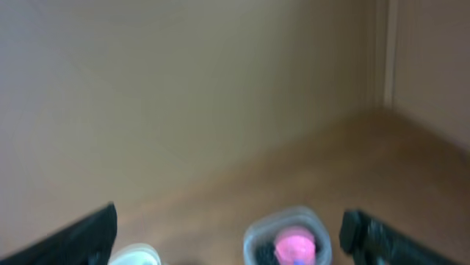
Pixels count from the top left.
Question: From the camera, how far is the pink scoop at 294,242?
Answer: 47.7 cm.

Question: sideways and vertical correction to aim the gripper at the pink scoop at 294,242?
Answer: Right: 12.3 cm, down: 32.8 cm.

